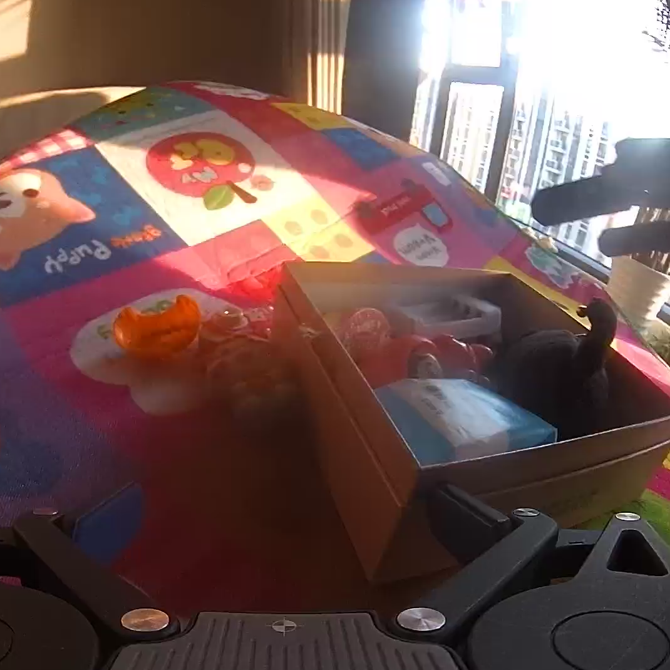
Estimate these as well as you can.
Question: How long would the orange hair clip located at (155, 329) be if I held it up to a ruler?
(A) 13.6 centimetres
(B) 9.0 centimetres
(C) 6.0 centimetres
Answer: (C)

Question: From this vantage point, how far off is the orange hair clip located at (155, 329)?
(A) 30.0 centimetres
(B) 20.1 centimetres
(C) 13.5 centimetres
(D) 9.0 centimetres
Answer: (A)

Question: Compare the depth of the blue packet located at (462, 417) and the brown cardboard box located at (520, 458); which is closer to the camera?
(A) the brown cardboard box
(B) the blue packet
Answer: (A)

